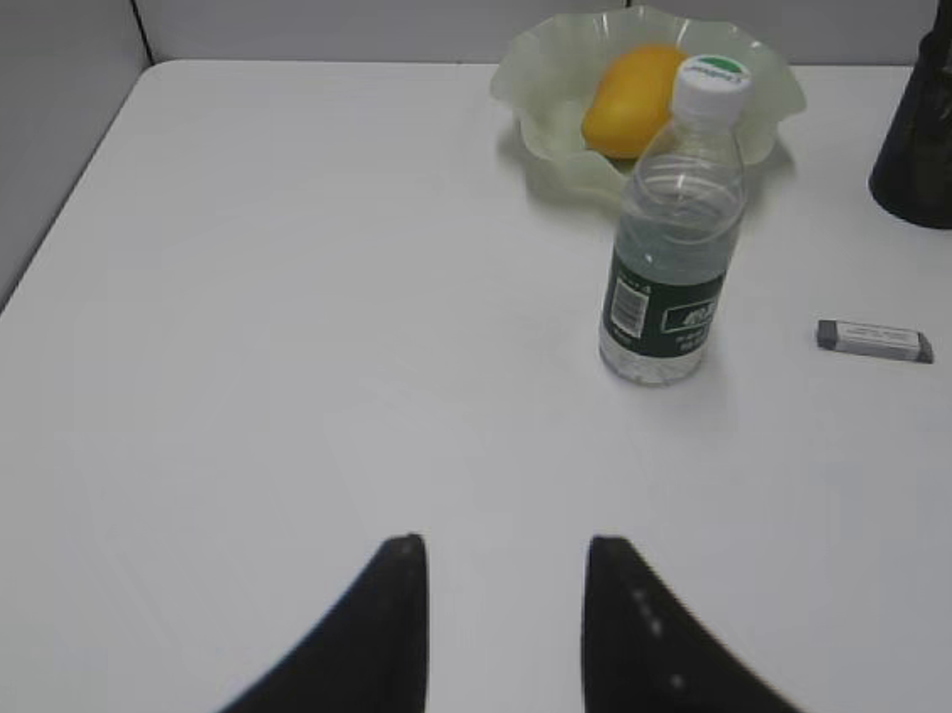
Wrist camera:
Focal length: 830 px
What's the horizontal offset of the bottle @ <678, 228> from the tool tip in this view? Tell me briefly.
It comes to 0.084 m to the right.
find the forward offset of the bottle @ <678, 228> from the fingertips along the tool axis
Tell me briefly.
It's 0.282 m.
